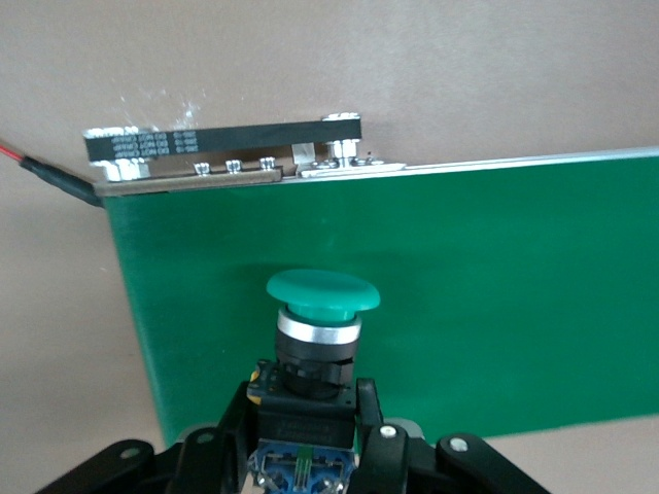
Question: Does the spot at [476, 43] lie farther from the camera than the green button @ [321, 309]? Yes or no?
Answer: Yes.

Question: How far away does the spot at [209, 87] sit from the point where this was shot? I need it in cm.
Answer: 22.3 centimetres.

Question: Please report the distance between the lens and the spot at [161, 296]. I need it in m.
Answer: 0.187 metres.

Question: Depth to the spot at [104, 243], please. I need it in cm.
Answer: 24.2 centimetres.

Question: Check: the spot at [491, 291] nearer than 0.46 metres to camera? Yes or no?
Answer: Yes.

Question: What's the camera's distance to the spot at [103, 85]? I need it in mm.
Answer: 217 millimetres.

